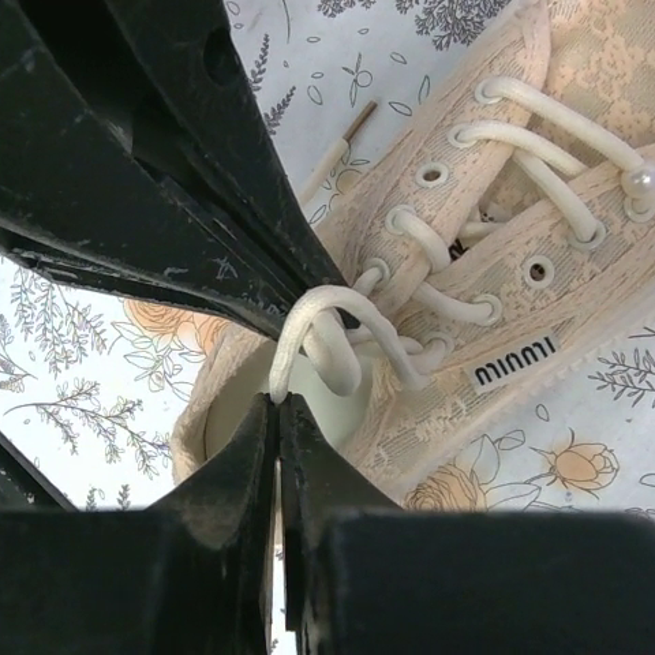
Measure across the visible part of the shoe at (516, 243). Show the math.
True size ≈ 8.4 cm
Edge pixels: (401, 136), (616, 336)
Size in pixels = √((616 - 401)² + (336 - 136)²) = 294 px
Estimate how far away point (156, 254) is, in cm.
9.9
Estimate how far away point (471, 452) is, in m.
0.215
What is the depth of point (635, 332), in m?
0.195
